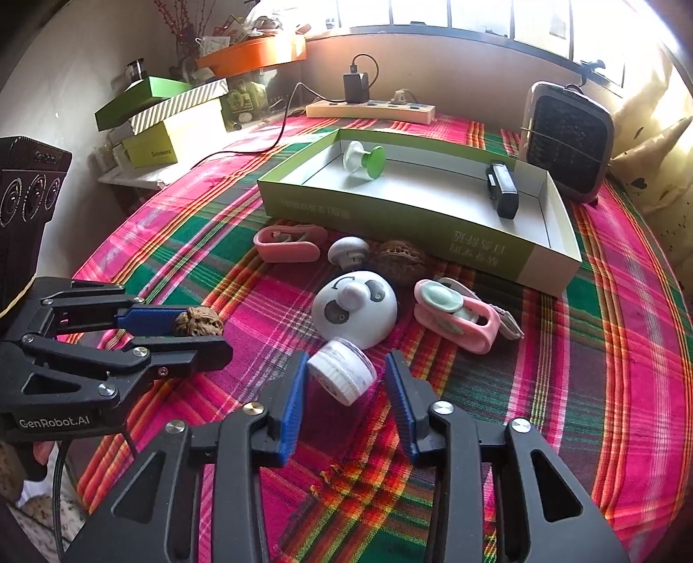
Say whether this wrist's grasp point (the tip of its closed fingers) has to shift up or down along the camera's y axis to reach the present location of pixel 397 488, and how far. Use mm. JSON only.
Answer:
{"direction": "down", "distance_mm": 47}

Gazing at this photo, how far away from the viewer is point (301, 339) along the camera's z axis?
0.142 meters

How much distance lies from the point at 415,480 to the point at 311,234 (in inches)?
6.14

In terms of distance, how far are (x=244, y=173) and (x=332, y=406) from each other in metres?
0.295

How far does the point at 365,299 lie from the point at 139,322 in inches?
4.93

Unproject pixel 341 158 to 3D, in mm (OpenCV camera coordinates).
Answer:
(-4, -153, 284)

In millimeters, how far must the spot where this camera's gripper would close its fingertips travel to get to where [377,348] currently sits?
18

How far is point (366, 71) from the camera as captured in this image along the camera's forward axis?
48.4cm

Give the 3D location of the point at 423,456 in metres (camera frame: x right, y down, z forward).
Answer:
(0.023, 0.048, 0.064)

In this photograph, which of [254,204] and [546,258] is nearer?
[546,258]

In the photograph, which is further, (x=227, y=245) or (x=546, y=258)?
(x=227, y=245)

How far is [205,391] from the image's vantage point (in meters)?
0.124

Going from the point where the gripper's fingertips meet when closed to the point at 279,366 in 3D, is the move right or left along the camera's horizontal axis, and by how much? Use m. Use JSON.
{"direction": "left", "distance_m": 0.035}

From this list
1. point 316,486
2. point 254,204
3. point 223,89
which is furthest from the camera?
point 223,89

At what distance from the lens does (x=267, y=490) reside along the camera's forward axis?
0.298ft

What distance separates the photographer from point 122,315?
0.107m

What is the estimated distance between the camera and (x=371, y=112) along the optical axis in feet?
1.351

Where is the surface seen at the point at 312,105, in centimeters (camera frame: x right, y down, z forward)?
(-6.8, -38.7, 45.7)

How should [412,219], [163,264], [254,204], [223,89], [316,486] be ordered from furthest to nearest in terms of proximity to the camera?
[223,89]
[254,204]
[163,264]
[412,219]
[316,486]

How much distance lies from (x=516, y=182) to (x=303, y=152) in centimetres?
22.0

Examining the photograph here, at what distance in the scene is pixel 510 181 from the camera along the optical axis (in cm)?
18.7

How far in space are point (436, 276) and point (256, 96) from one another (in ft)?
2.016

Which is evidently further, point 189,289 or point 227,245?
point 227,245

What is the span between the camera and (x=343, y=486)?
9.2 centimetres

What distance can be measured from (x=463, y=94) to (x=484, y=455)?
0.640 m

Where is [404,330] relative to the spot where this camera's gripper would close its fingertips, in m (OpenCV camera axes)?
(0.031, -0.015, 0.011)

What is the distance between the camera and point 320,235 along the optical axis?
0.583ft
